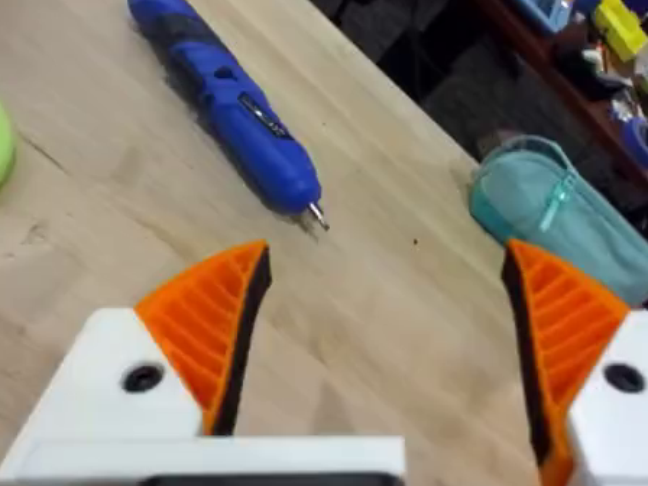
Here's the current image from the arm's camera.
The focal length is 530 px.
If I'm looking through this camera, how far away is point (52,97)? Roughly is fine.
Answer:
Roughly 0.16 meters
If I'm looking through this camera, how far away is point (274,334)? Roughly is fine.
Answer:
Roughly 0.23 meters
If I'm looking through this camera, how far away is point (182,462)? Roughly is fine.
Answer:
Roughly 0.10 meters
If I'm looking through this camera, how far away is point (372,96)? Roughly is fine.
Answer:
Roughly 0.24 meters
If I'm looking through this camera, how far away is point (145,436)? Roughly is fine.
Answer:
Roughly 0.10 meters
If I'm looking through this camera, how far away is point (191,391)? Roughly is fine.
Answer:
Roughly 0.12 meters
